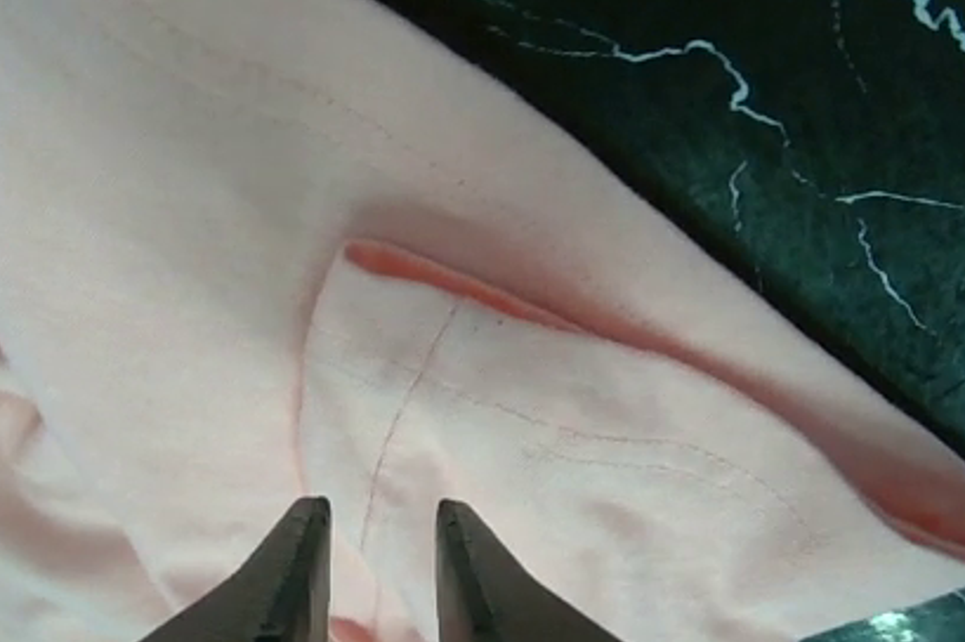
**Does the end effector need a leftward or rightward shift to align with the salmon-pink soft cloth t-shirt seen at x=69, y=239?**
left

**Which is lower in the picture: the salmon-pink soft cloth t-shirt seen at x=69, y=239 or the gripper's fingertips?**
the gripper's fingertips

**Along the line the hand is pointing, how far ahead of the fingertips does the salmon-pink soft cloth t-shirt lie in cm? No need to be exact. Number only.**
5

